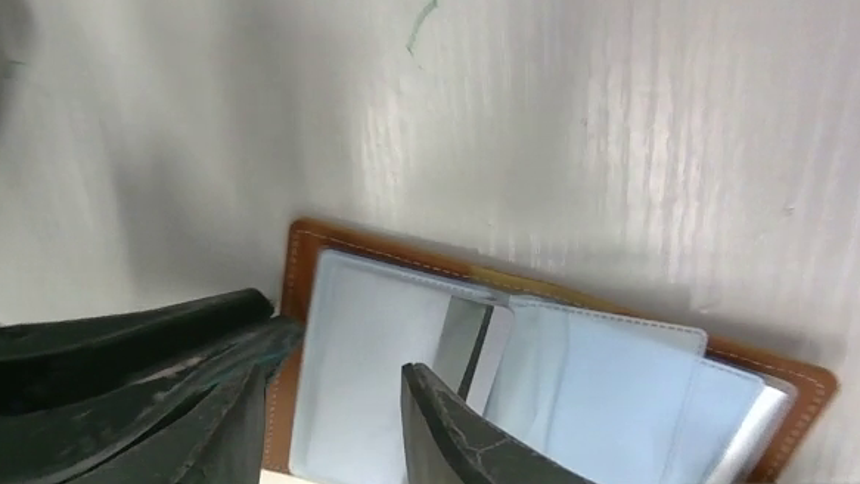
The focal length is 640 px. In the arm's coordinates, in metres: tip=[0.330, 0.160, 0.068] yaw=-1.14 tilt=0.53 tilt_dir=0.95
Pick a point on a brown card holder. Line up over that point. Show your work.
Brown card holder: at (316, 235)
Spot straight below the gripper: (387, 278)
Error right in the picture ≈ -0.023 m
Error up in the picture ≈ 0.012 m
Picture right, in the arm's axes = (cos(yaw), sin(yaw)) = (cos(-1.14), sin(-1.14)) = (0.418, -0.909)
Picture up, in the arm's axes = (-sin(yaw), cos(yaw)) = (0.909, 0.418)
Move = error right × picture right + error up × picture up = -0.023 × (0.418, -0.909) + 0.012 × (0.909, 0.418) = (0.001, 0.026) m
New position = tip + move = (0.330, 0.160) + (0.001, 0.026) = (0.331, 0.186) m
Distance to move = √(0.001² + 0.026²) = 0.026 m
Already lined up (within 0.02 m)? 0.026 ≥ 0.02, so no
